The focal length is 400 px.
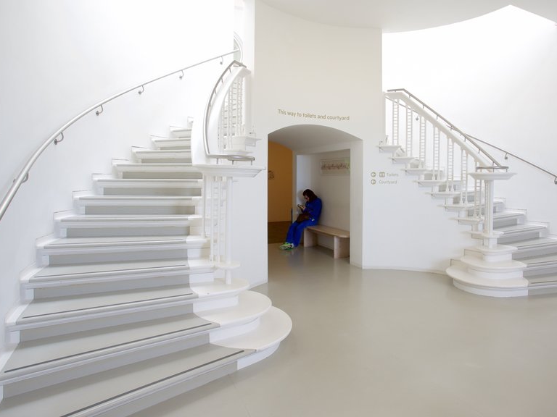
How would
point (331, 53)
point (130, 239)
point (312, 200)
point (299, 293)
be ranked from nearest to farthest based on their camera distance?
point (130, 239) → point (299, 293) → point (331, 53) → point (312, 200)

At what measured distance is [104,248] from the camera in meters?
3.51

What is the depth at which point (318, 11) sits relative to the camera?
228 inches

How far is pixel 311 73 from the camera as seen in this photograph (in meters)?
6.10

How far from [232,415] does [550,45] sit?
6818 millimetres

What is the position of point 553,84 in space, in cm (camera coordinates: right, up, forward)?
(428, 194, 583)

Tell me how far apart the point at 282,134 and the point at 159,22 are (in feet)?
8.48

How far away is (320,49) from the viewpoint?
616cm

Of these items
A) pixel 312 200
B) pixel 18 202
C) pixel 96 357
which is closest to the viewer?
pixel 96 357

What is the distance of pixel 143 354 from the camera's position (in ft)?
9.20

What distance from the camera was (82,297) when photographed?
309 centimetres

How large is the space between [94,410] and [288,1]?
5.27 m

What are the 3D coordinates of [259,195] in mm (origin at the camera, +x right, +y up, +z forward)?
(-259, 179, 5654)

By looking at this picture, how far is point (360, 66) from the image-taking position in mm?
6360

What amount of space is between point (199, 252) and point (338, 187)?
5.00 m

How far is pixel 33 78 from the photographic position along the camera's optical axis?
3.43 meters

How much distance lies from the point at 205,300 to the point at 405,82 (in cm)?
683

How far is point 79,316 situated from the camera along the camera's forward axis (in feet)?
9.16

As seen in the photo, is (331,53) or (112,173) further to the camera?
(331,53)

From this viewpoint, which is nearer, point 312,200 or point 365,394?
point 365,394

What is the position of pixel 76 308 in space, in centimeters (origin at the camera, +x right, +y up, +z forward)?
(-136, -68, 284)

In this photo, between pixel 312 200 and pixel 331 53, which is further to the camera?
pixel 312 200

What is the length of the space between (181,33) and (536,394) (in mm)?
6639
